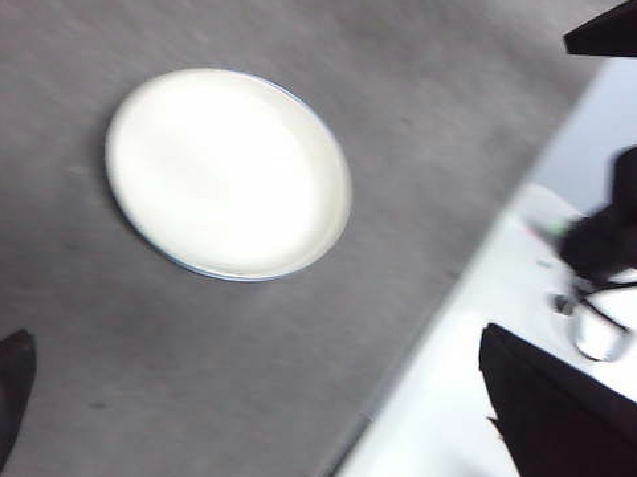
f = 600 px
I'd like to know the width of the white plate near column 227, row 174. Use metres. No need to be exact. 0.21 m.
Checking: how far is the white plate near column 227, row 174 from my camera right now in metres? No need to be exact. 0.52 m.
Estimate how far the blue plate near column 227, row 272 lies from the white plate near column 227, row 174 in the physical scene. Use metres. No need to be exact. 0.09 m.
